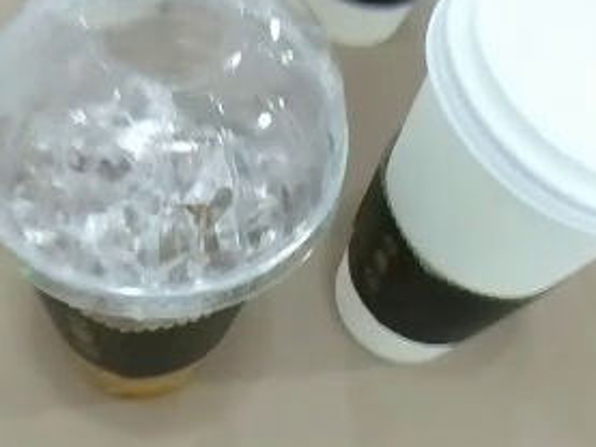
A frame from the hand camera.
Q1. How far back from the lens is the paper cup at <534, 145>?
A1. Approximately 179mm.

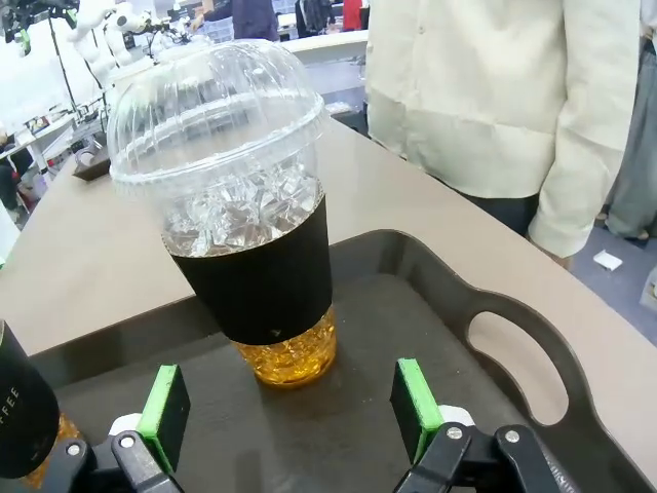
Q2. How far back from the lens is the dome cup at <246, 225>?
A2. Approximately 125mm.

